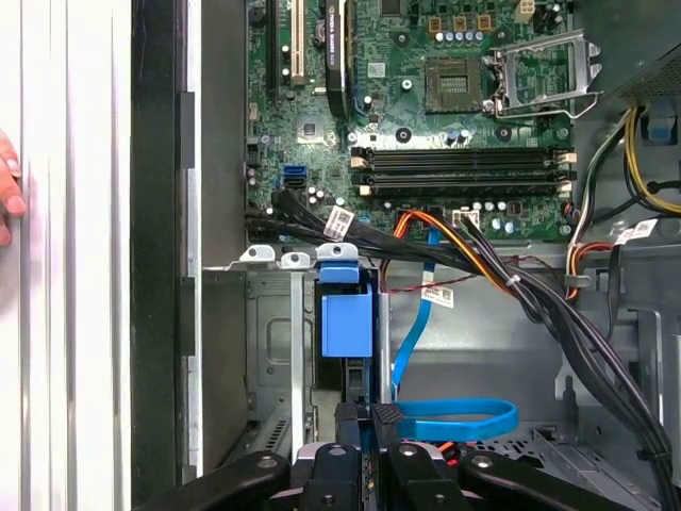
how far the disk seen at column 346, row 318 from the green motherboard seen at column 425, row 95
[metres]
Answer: 0.216 m
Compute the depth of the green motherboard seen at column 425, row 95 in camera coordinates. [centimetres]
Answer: 32.0 cm
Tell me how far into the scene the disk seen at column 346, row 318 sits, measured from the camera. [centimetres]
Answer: 17.9 cm
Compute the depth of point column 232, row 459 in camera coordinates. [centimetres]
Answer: 26.1 cm
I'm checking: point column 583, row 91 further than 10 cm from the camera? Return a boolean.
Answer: true
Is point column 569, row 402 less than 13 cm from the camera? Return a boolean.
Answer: false
